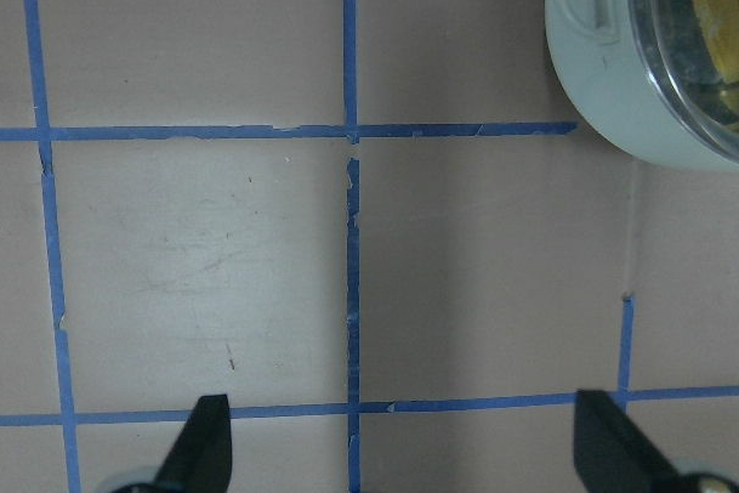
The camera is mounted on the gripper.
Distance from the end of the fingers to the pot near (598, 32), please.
About 0.265 m straight-line.

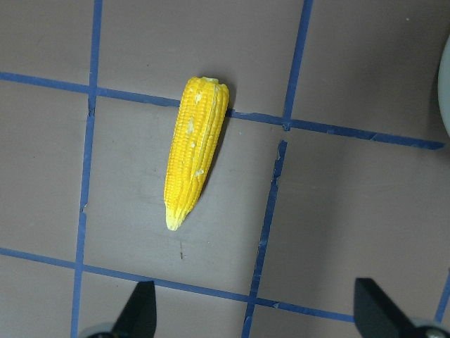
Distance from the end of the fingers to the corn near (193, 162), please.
About 0.215 m straight-line.

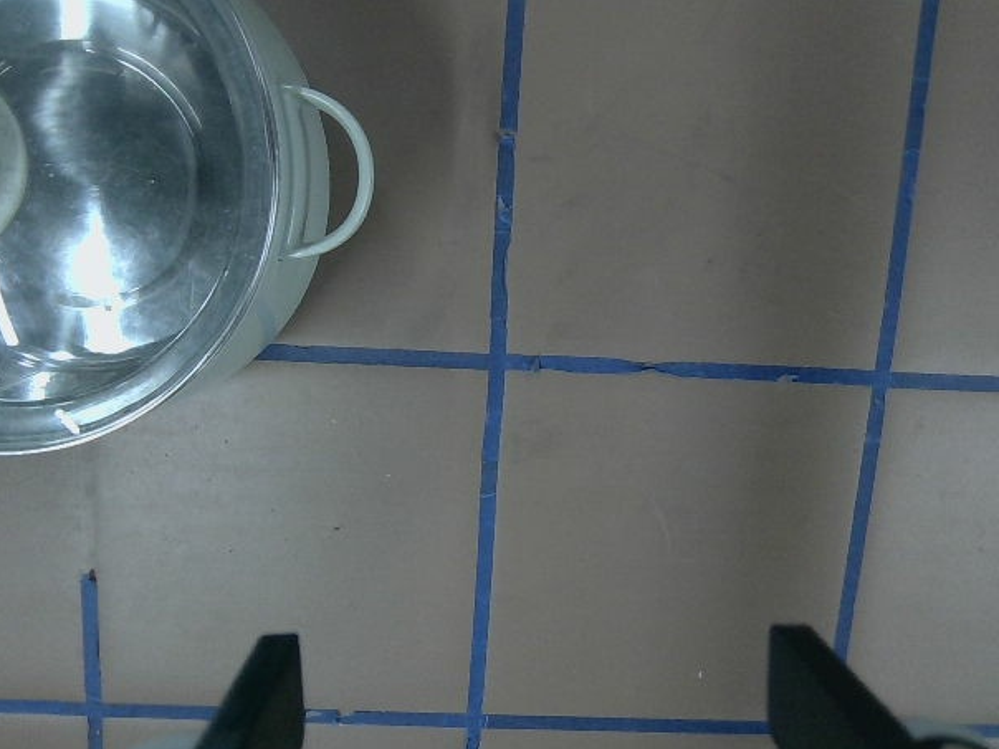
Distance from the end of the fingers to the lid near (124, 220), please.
About 0.320 m straight-line.

